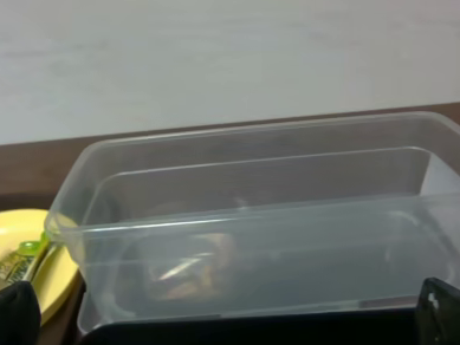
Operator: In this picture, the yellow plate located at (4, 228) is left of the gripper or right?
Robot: left
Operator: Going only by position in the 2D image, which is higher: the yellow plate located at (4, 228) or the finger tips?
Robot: the yellow plate located at (4, 228)
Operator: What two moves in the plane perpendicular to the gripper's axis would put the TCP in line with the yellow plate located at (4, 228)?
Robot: left by 23.0 cm, then down by 14.8 cm
